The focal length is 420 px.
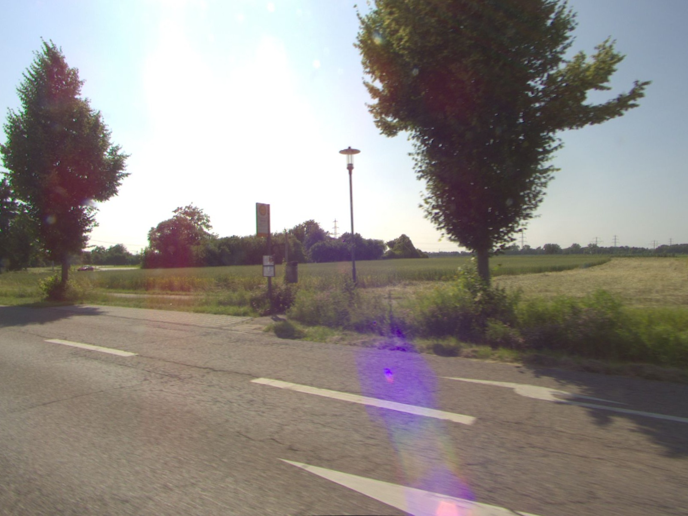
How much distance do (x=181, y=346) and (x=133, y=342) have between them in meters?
1.25

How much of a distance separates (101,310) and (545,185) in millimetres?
14780

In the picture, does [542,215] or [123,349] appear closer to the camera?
[123,349]

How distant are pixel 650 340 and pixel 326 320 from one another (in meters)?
7.18

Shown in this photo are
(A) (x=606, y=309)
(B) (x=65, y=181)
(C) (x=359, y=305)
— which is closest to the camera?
(A) (x=606, y=309)

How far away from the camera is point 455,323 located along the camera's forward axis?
947 centimetres

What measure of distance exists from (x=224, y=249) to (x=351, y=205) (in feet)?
222

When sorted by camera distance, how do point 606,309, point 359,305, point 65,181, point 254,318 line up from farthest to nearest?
point 65,181 > point 254,318 > point 359,305 > point 606,309

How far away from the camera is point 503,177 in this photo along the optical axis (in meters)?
9.63

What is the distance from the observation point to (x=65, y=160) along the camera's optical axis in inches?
766

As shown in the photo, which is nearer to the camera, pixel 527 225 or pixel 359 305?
pixel 527 225

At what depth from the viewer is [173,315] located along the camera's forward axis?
13.6m

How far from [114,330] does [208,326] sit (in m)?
2.23

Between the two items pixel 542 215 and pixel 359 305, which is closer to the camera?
pixel 542 215

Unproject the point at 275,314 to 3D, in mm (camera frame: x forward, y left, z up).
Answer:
(12949, 2078, -1657)

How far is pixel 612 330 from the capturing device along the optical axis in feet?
26.6

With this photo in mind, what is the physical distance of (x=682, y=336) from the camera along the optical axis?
794cm

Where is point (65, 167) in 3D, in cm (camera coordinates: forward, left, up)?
(1993, 1294, 405)

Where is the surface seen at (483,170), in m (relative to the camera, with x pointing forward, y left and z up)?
(8.74, -2.89, 1.75)

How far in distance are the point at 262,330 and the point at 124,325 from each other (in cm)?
382

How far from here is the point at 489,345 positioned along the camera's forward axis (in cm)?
870

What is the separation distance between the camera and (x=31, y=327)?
35.6 feet

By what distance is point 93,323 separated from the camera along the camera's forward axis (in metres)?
11.7
